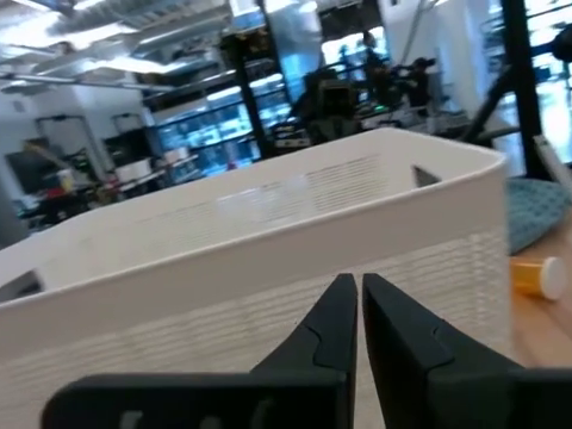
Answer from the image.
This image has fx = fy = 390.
Check whether the distance from the camera to the spot at pixel 84,48 exceeds 1100 cm. Return a boolean.
Answer:
False
Which of these two is further from the camera: the spot at pixel 492,265, the spot at pixel 466,137?
Answer:
The spot at pixel 466,137.
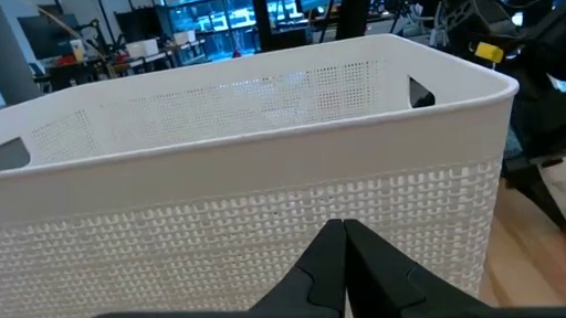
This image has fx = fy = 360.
Check whether the distance from the camera to the spot at pixel 405,250 exceeds 36 cm. Return a boolean.
Answer:
False
Which of these two is further from the camera: the spot at pixel 304,118, the spot at pixel 8,226?
Answer:
The spot at pixel 304,118.
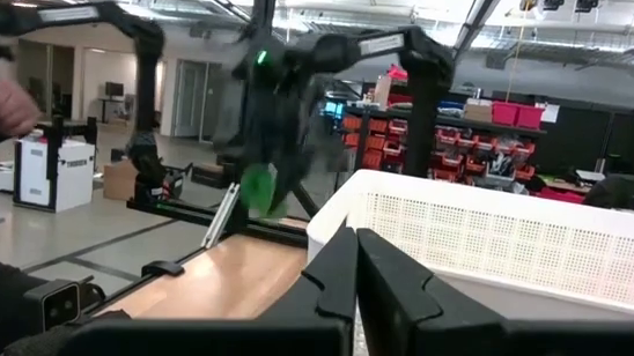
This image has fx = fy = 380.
Check whether the distance from the camera to the spot at pixel 590,136 exceeds 160 cm. Return a boolean.
Answer:
True
Which of these two is further from the camera: the spot at pixel 407,14, the spot at pixel 66,247?
Answer:
The spot at pixel 407,14.
